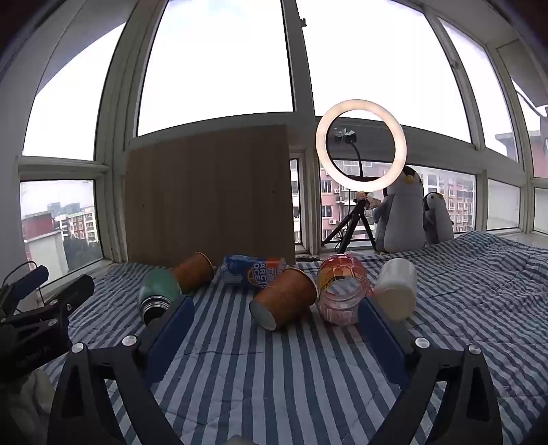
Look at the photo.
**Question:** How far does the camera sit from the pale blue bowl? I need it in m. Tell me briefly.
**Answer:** I don't see a pale blue bowl.

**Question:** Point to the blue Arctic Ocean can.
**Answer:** (253, 272)

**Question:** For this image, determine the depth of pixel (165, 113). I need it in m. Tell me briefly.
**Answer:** I'd estimate 0.593 m.

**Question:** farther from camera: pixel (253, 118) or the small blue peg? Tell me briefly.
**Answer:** This image doesn't seem to have a small blue peg in it.

